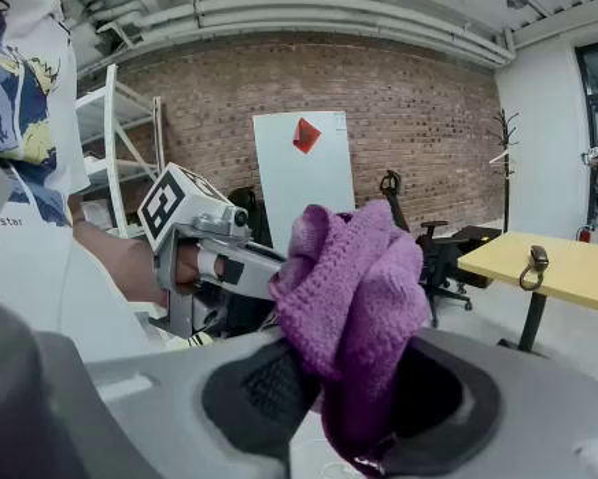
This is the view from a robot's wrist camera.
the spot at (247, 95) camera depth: 152 centimetres.
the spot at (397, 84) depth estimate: 155 centimetres.
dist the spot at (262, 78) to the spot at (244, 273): 192 centimetres.
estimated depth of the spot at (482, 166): 183 centimetres.
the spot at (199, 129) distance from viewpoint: 156 centimetres.
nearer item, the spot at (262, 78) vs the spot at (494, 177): The spot at (262, 78).
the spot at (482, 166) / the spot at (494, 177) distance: 32 centimetres.
